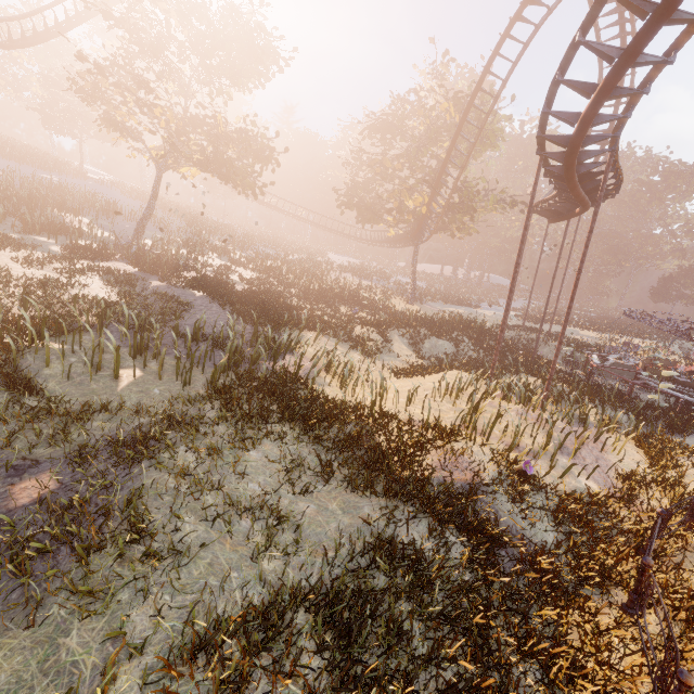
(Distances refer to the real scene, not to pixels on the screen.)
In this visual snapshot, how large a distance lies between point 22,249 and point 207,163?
10.2 m

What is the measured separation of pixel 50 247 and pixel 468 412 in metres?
22.0

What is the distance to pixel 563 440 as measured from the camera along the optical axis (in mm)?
10680

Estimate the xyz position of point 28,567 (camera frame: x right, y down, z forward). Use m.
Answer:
(-3.47, 2.41, 3.79)

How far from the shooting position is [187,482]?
586 cm

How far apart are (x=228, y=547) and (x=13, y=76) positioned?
6690cm

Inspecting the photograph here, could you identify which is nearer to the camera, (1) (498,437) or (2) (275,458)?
(2) (275,458)

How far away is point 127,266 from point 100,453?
1678 cm

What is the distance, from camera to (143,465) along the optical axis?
216 inches

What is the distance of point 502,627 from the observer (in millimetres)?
5465

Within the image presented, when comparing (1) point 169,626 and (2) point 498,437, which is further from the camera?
(2) point 498,437

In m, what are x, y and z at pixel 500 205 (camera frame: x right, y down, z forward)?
(14.33, -13.22, 32.41)

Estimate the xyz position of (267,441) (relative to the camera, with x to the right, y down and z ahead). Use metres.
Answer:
(-1.78, 2.12, 7.77)

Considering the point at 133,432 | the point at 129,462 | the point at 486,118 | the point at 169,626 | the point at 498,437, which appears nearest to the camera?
the point at 169,626

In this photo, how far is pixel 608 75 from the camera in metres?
8.34

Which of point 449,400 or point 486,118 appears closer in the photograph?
point 449,400

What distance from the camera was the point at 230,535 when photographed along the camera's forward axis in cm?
523

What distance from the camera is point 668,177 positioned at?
59531 millimetres

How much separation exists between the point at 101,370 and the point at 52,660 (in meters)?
6.98

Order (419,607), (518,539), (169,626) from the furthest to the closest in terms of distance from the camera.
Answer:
(518,539) → (419,607) → (169,626)

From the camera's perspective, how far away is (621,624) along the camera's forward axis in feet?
18.4

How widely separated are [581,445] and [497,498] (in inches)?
220

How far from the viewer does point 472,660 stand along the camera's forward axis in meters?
4.59
